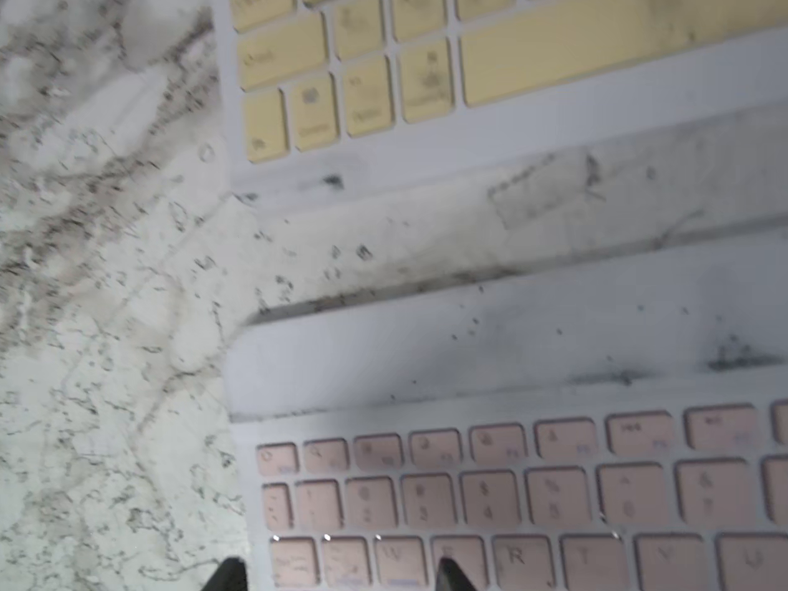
Compared with the fingertips, the yellow-keyed keypad @ (313, 96) sits off to the side by 1.0 centimetres to the left.
In the camera picture, the vertical way to aim at the yellow-keyed keypad @ (313, 96) is up.
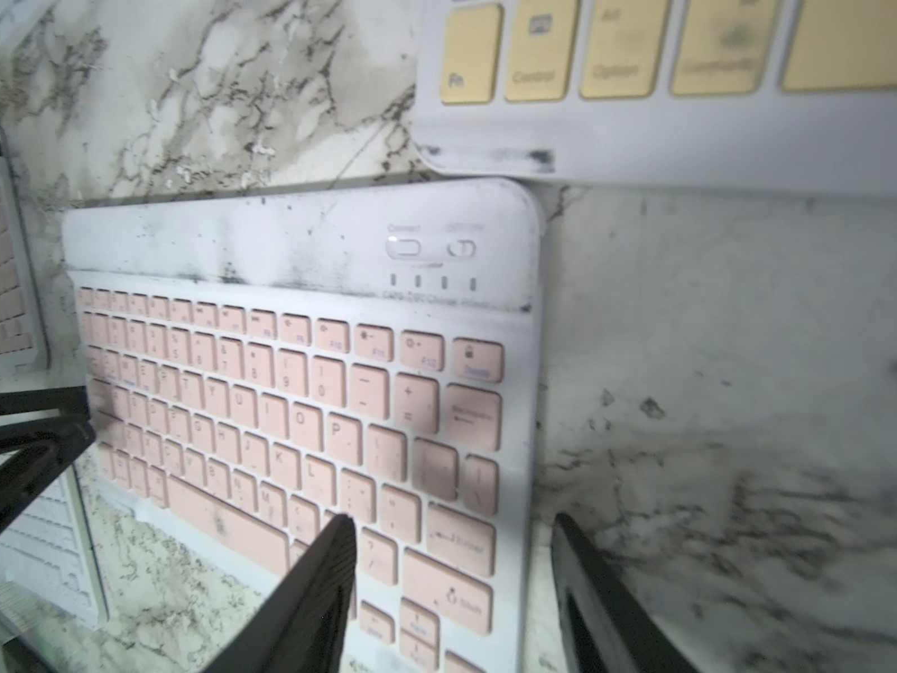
Compared with the fingertips, the yellow-keyed keypad @ (622, 71) sits off to the side by 3.3 centimetres to the right.
In the camera picture, the vertical way to aim at the yellow-keyed keypad @ (622, 71) is up.
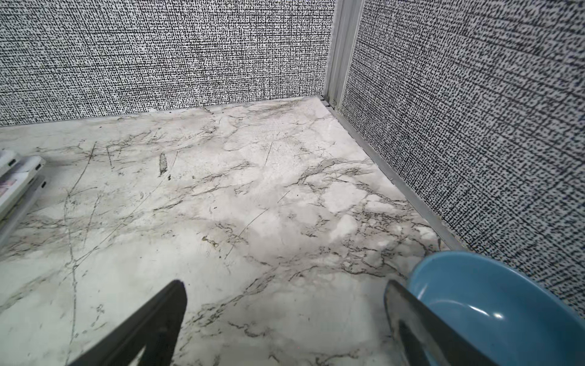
Compared with the fingertips, the blue bowl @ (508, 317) sits off to the side by 17.4 centimetres to the right.
In the camera picture, the vertical way to aim at the blue bowl is down.
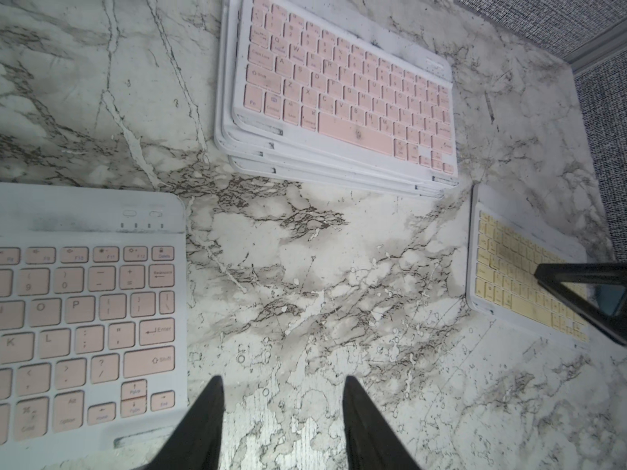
Compared with the fingertips, the yellow keypad sits off to the side by 28.6 centimetres to the right.
